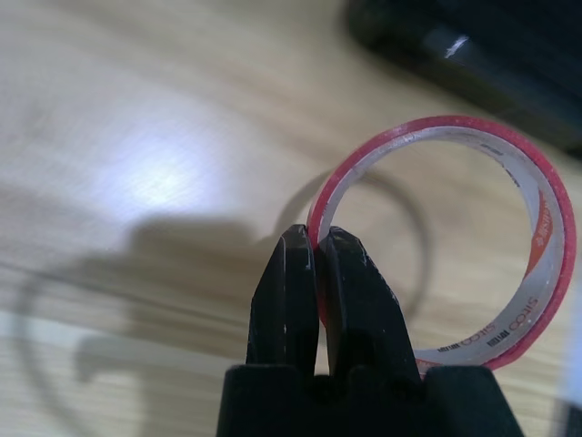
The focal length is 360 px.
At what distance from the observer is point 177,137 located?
0.164 meters

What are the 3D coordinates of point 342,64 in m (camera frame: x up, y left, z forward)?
(0.083, -0.031, 0.189)

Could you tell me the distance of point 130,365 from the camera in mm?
154

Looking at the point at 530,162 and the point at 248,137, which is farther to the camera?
the point at 248,137

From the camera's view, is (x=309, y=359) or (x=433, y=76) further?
(x=433, y=76)

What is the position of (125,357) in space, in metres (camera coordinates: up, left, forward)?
(-0.059, 0.068, 0.154)

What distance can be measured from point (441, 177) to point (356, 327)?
0.519ft

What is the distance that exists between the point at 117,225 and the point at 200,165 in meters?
0.045

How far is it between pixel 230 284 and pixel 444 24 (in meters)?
0.160

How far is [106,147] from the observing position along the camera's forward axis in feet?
0.506

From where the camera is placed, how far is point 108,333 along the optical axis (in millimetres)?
152

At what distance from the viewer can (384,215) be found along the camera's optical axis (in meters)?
0.198

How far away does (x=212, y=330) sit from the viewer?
0.166m

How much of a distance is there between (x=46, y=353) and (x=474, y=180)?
23.7 centimetres

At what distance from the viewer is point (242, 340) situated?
0.170 meters

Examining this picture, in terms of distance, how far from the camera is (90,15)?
0.501ft
